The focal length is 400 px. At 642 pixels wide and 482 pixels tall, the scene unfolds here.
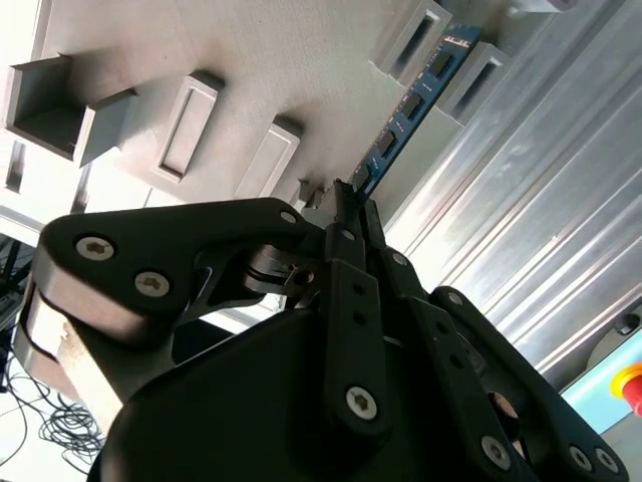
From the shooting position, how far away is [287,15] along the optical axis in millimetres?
189

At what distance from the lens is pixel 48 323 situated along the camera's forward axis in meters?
0.076

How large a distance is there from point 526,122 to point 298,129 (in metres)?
0.126

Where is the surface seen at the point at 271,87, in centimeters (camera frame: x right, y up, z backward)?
(-2.5, 7.8, -20.6)

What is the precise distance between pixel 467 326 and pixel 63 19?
0.228 metres

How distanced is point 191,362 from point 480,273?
242 millimetres

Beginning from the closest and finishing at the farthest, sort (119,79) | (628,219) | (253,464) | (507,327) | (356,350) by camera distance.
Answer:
(253,464) → (356,350) → (119,79) → (628,219) → (507,327)

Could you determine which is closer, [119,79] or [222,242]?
[222,242]

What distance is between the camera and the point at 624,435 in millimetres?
302

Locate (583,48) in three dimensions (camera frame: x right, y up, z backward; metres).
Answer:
(0.134, 0.096, -0.200)

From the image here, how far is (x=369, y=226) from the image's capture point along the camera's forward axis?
14.4 centimetres

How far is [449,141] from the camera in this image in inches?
8.67

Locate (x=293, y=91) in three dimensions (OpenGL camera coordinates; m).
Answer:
(-0.014, 0.076, -0.207)

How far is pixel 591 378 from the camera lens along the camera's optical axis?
10.59 inches

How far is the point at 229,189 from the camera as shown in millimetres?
234

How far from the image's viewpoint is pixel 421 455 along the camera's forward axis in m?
0.070

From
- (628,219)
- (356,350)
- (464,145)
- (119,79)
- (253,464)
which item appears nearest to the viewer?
(253,464)

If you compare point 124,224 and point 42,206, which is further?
point 42,206

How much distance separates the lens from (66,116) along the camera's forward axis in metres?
0.209

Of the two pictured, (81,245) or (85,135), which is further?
(85,135)

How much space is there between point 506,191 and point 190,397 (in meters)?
0.229

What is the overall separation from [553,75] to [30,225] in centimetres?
32.7

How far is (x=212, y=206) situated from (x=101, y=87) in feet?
0.500
